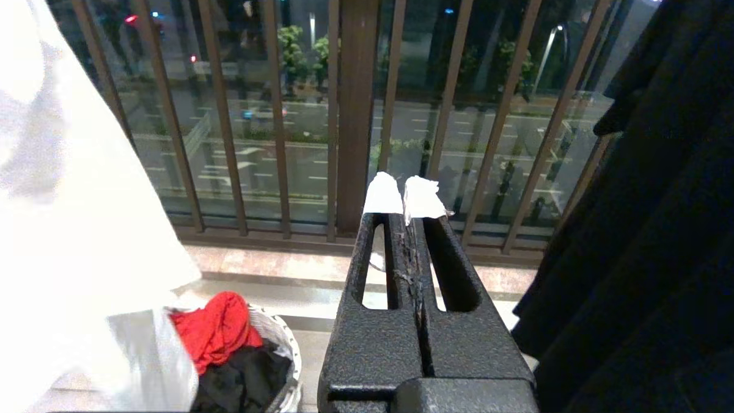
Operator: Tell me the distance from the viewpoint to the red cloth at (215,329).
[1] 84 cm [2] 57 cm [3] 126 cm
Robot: 1
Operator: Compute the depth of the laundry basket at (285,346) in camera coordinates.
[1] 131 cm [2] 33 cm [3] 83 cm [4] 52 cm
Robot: 3
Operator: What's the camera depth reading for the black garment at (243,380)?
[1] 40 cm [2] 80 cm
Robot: 2
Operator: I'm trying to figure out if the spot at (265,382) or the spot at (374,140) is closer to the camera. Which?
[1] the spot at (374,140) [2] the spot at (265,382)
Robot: 2
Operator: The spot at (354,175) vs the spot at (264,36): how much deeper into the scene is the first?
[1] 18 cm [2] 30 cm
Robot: 1
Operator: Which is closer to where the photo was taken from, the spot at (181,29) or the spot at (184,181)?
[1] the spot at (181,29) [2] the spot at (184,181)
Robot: 1
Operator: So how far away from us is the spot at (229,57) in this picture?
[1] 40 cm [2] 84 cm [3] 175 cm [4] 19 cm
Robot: 2
